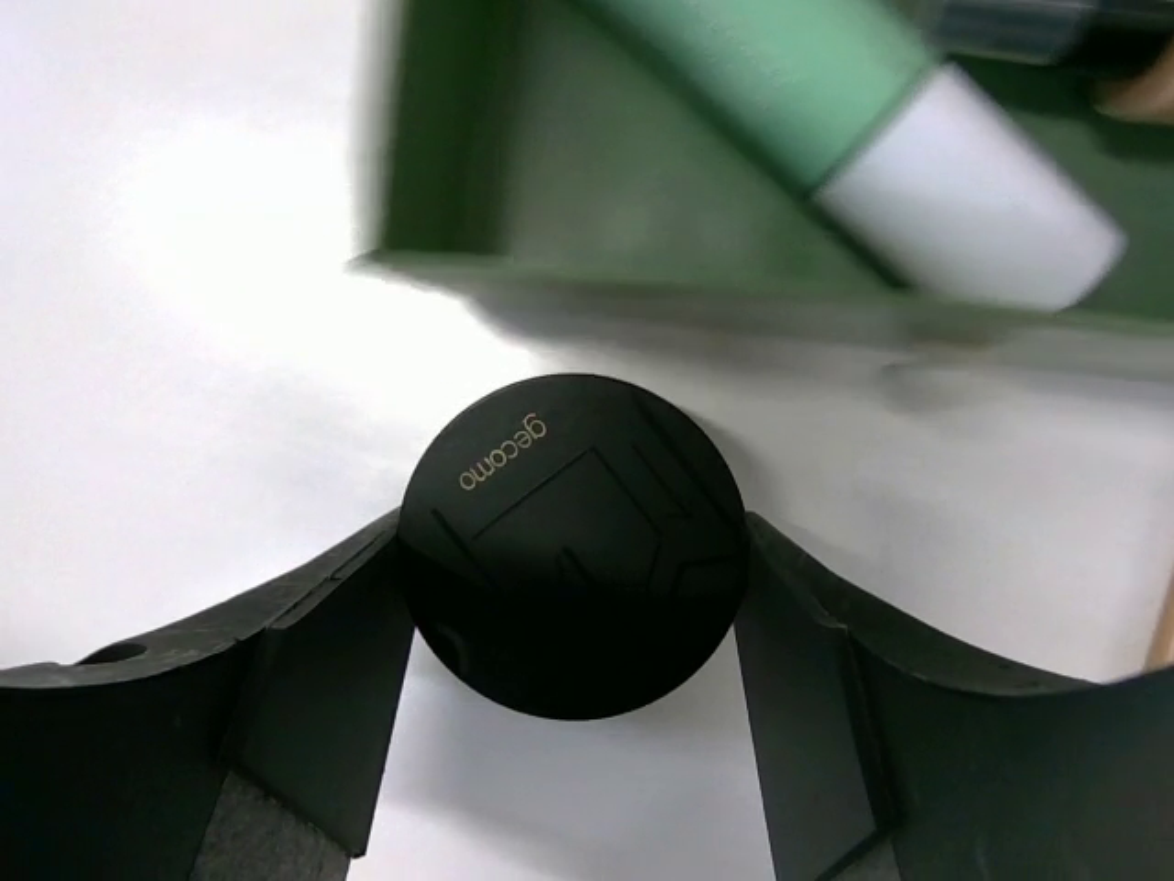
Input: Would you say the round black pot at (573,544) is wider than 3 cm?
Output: yes
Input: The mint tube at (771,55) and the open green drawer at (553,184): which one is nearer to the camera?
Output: mint tube
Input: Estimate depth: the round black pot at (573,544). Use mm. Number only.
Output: 120
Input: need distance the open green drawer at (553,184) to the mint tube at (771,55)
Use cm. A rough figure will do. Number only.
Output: 5
